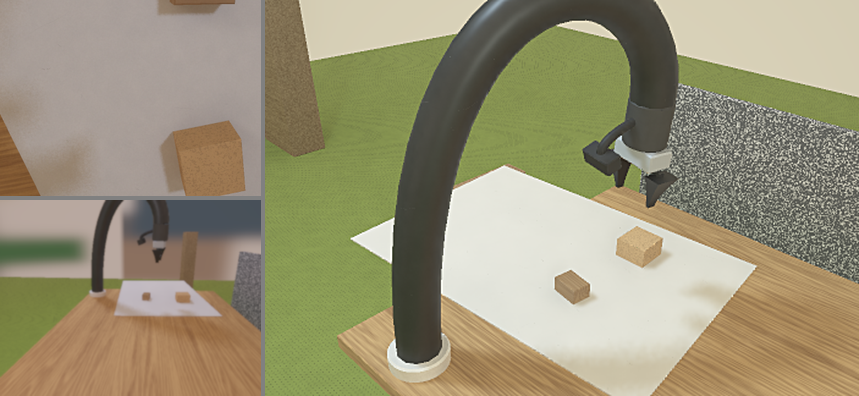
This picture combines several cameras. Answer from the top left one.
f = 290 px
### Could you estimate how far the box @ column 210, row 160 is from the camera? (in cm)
About 28.5 cm.

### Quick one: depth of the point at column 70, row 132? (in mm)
It's about 315 mm away.

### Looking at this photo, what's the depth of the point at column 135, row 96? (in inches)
Somewhere near 11.8 in.

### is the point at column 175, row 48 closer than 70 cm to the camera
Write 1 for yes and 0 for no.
1

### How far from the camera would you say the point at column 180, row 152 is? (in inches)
Roughly 11.1 in from the viewpoint.

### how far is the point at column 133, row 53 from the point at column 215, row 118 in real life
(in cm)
Close to 11.3 cm.

